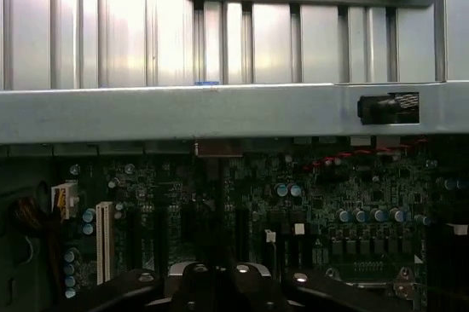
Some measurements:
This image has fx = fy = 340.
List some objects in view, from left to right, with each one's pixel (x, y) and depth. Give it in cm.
- blue capacitor: [69, 281], 24.7 cm
- white expansion slot: [104, 210], 24.1 cm
- silver metal bar: [212, 10], 27.7 cm
- silver metal bar: [234, 68], 27.5 cm
- silver metal bar: [272, 31], 27.6 cm
- blue capacitor: [281, 189], 24.8 cm
- silver metal bar: [320, 41], 27.6 cm
- blue capacitor: [342, 215], 24.5 cm
- green circuit board: [346, 212], 24.5 cm
- silver metal bar: [376, 30], 27.6 cm
- blue capacitor: [378, 215], 24.5 cm
- silver metal bar: [415, 31], 27.6 cm

